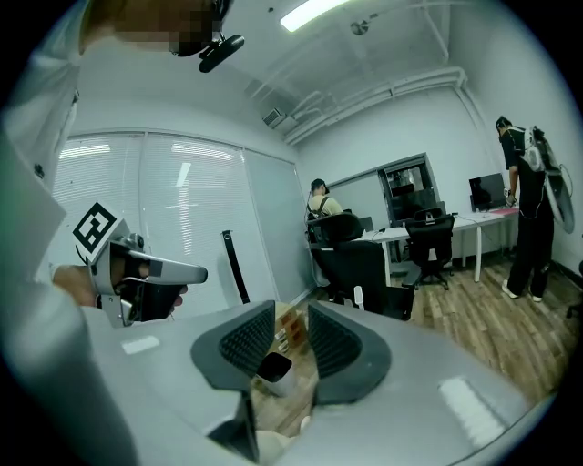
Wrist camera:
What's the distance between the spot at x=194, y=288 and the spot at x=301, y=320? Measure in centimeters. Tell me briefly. approx 108 cm
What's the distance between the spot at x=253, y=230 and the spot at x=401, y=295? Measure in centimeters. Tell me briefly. approx 159 cm
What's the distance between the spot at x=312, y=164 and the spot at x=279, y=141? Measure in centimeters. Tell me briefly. approx 80 cm
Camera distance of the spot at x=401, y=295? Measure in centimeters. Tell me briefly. It's 82 cm away.
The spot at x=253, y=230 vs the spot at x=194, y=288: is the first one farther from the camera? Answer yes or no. Yes
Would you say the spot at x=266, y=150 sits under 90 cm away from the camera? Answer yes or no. No
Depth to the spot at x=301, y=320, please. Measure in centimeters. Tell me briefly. Looks like 128 cm.
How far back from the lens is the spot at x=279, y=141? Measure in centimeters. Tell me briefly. 231 cm or so.
